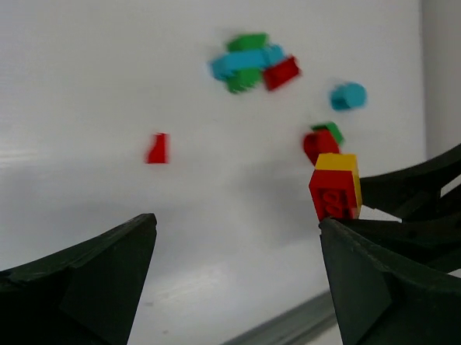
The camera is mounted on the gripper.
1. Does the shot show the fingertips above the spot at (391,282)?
yes
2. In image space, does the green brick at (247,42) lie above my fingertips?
yes
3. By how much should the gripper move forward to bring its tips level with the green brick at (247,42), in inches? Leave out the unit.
11.3
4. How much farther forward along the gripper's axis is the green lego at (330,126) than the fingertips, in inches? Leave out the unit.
11.4
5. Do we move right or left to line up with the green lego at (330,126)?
right
